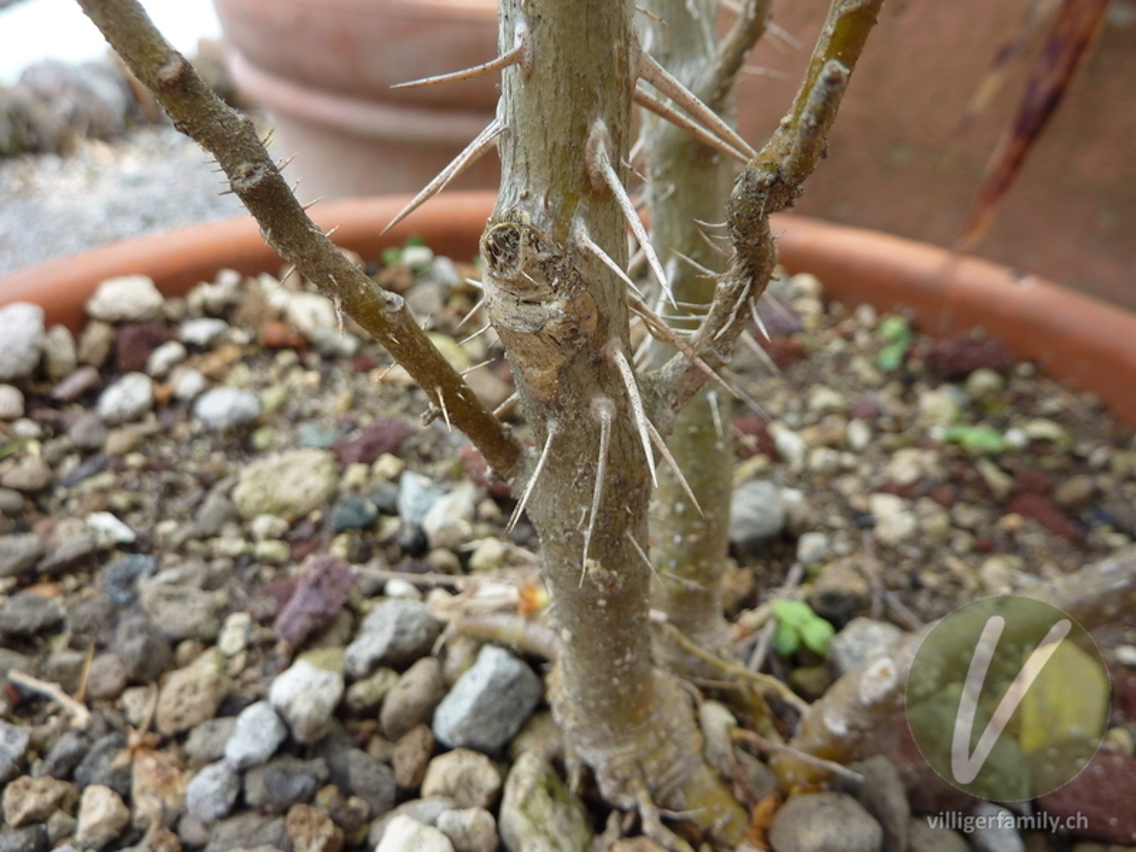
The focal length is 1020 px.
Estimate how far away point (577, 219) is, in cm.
13.7
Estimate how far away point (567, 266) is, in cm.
13.7
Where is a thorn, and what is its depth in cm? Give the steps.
Pixel: (624, 200)
Edges: (592, 128), (672, 301)
Size in the image = √((672 - 592)² + (301 - 128)²) = 191 px
Real size ≈ 2.5 cm
Depth = focal length × real size / size in the image = 1020 × 2.5 / 191 = 13.4 cm
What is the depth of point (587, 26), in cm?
13.0
